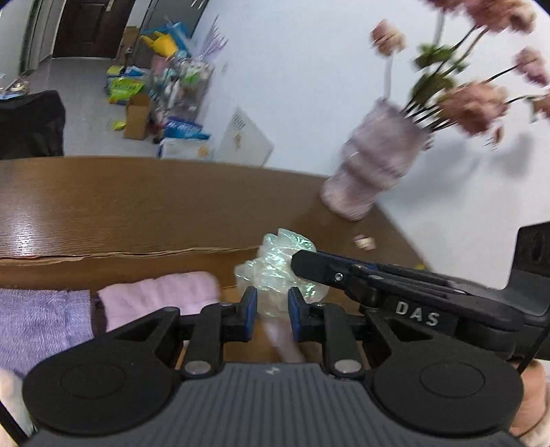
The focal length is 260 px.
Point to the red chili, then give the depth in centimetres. Not in this picture.
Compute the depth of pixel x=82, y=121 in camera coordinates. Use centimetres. 151.8
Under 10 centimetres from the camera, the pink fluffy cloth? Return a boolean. False
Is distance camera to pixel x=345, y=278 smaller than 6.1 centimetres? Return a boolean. False
